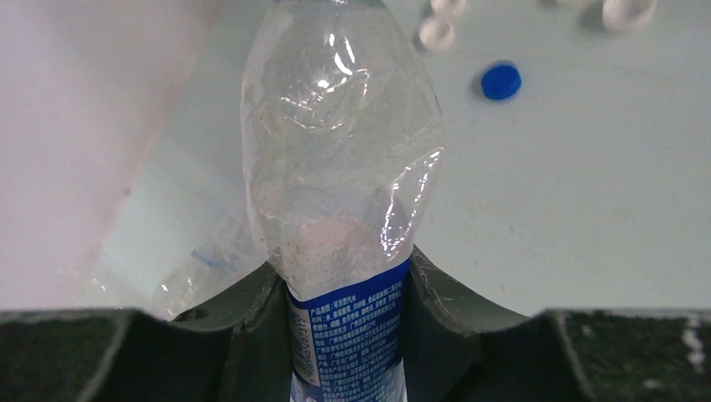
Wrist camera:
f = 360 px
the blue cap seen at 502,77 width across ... 1.2 in
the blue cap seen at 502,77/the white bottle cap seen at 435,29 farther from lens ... the white bottle cap
